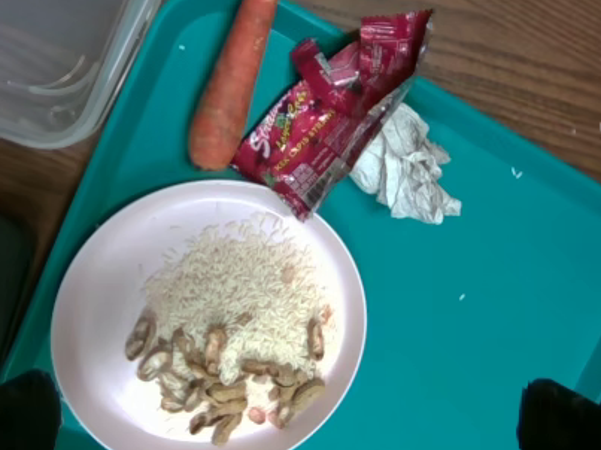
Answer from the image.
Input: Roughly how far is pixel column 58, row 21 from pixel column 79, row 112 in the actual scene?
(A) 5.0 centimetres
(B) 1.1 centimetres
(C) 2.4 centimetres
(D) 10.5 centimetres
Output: A
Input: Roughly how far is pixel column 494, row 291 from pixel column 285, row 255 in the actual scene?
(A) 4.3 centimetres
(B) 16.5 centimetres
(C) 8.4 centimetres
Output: B
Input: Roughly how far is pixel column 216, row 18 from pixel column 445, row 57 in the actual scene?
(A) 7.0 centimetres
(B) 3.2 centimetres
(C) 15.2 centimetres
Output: C
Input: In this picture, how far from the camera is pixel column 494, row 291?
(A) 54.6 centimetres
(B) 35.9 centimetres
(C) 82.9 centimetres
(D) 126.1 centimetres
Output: B
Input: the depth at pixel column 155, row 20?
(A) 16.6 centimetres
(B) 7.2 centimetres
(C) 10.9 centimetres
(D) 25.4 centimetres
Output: D
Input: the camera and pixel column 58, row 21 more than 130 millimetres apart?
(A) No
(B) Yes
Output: B
